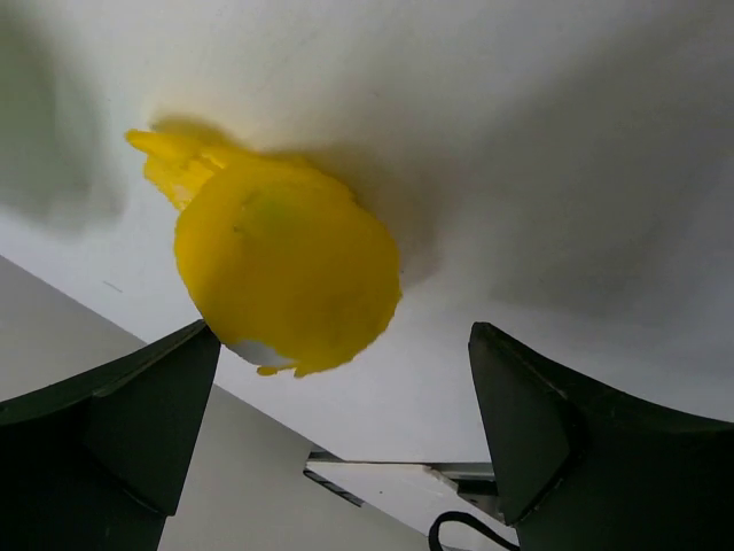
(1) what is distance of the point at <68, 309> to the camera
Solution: 42.6 centimeters.
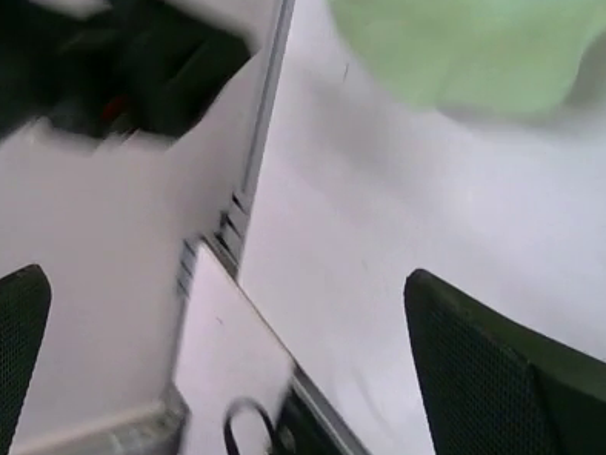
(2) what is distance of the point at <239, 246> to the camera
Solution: 62.0 centimeters.
